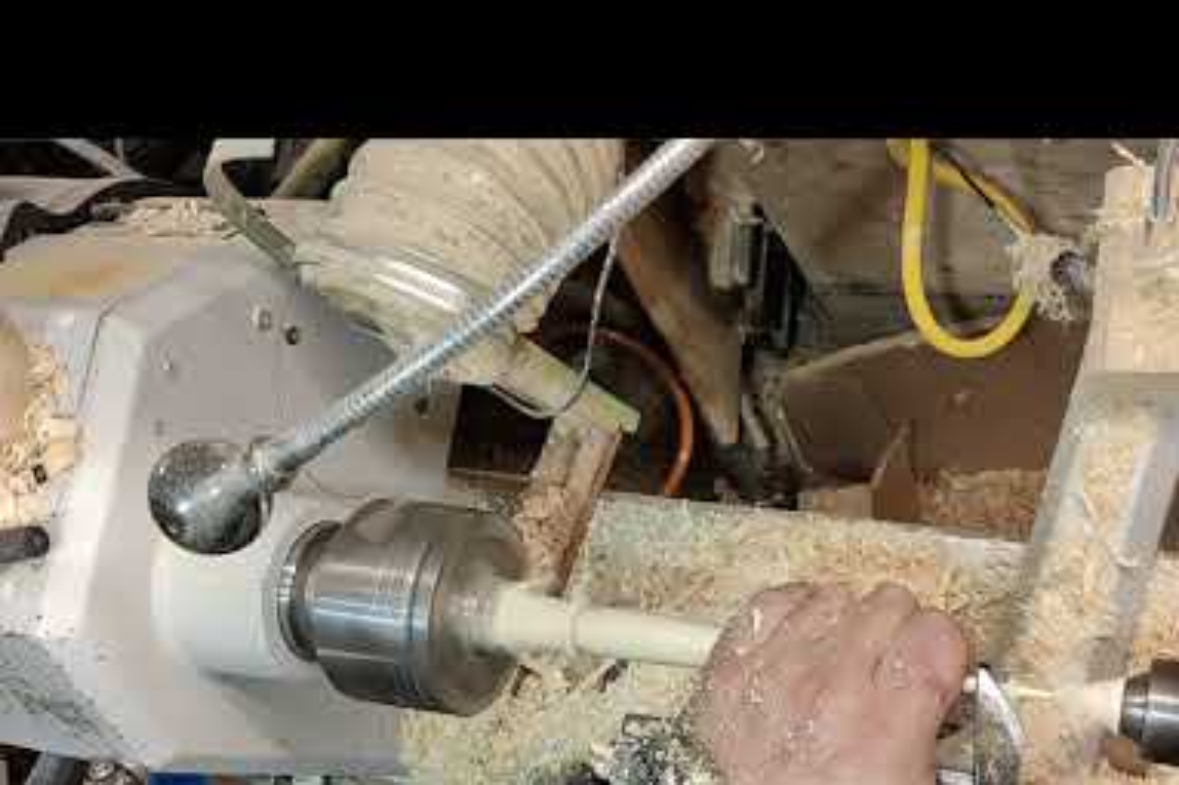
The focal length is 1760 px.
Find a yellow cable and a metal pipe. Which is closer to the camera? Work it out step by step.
Yellow cable: pixel (915, 257), depth ≈ 104.6 cm
Metal pipe: pixel (253, 472), depth ≈ 79.3 cm
Comparison: 79.3 < 104.6
Closer: metal pipe
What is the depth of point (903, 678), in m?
0.776
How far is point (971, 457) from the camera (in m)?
1.431
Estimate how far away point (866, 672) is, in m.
0.777
